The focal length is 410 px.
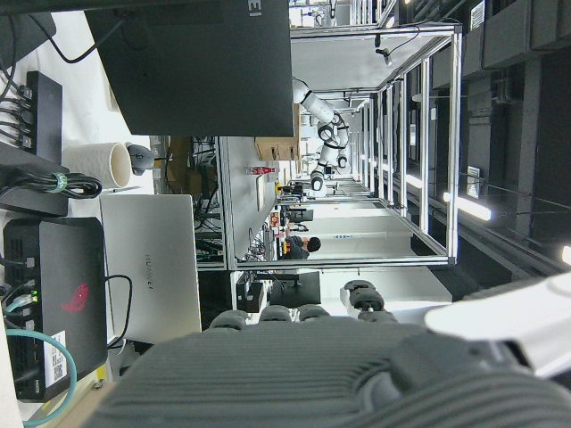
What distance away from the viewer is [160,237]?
2.685 ft

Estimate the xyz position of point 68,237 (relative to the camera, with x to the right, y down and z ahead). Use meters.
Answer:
(-0.358, 0.034, 0.677)

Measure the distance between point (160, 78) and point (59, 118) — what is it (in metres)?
0.178

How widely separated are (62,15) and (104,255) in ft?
1.406

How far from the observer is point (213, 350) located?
0.302 feet

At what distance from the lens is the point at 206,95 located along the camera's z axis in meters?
0.735

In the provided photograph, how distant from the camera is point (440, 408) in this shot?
6.5 cm

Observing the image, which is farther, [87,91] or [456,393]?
[87,91]

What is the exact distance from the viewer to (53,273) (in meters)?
0.639

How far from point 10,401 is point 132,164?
18.71 inches

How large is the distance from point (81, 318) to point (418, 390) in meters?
0.752

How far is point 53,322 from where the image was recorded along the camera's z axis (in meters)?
0.636

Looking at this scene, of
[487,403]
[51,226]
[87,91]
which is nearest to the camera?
[487,403]

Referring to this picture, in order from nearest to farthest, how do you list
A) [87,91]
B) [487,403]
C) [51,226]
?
[487,403], [51,226], [87,91]

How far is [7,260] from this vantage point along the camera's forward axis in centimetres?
58.2

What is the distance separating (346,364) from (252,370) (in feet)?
0.063

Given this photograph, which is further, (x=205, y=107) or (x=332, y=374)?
(x=205, y=107)

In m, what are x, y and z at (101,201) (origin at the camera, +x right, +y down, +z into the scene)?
(-0.361, -0.031, 0.806)

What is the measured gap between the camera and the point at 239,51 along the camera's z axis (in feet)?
2.173

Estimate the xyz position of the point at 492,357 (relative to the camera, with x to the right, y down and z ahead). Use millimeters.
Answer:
(38, 26, 77)

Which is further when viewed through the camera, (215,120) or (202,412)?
(215,120)

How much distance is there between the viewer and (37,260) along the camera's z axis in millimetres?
608
